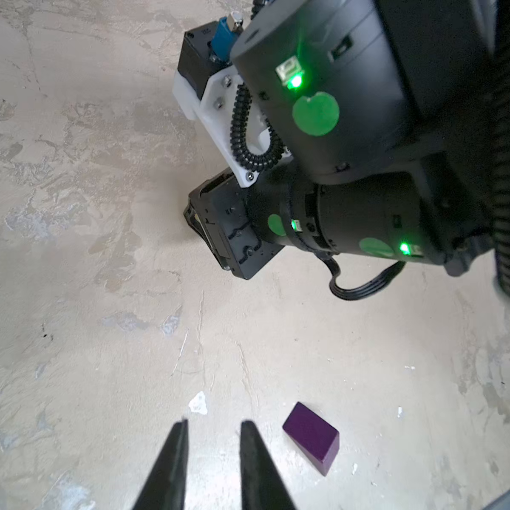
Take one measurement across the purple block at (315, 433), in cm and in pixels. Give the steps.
Actual span ≈ 3.3 cm
Edge pixels: (300, 449), (327, 422)
Apparent span = sqrt((327 - 300)^2 + (449 - 422)^2) = 38 px
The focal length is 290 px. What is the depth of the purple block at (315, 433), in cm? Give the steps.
Distance = focal length * actual span / apparent span = 290 * 3.3 / 38 = 25.2 cm
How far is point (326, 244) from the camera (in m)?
0.164
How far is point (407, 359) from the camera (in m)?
0.336
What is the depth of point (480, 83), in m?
0.079
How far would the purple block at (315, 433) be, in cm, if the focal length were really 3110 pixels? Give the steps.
Distance = focal length * actual span / apparent span = 3110 * 3.3 / 38 = 270.1 cm
